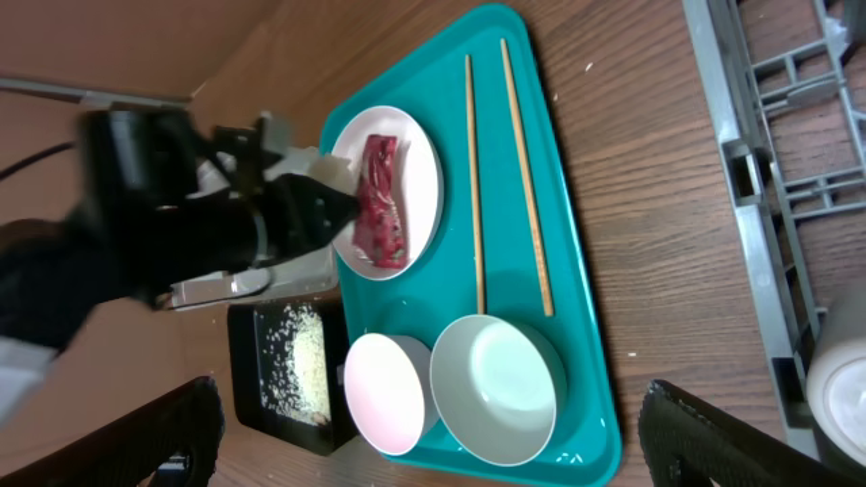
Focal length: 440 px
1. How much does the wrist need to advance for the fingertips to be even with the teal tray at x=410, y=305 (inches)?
Something like 12.9 in.
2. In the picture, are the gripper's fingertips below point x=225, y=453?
No.
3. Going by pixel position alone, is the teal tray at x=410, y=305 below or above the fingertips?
The teal tray at x=410, y=305 appears above the fingertips in the picture.
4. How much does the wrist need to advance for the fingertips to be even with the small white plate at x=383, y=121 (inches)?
Something like 16.1 in.
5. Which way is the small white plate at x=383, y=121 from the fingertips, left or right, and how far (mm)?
I'd say 52 mm to the left.
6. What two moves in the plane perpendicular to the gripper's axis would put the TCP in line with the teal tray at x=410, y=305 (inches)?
Move 0.9 in to the left and 7.3 in down.
